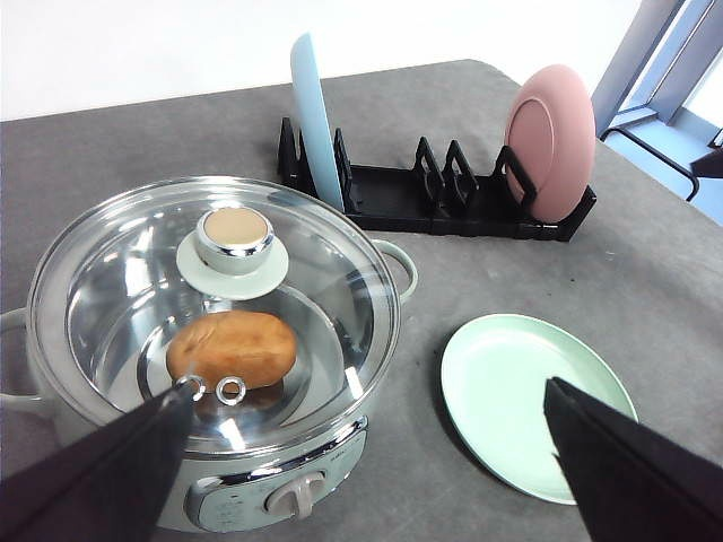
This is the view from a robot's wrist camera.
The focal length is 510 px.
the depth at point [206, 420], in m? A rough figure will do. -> 0.35
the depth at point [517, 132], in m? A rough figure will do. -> 0.70
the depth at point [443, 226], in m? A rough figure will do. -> 0.67
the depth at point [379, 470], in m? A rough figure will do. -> 0.44
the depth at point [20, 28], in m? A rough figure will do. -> 0.59
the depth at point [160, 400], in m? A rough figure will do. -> 0.11
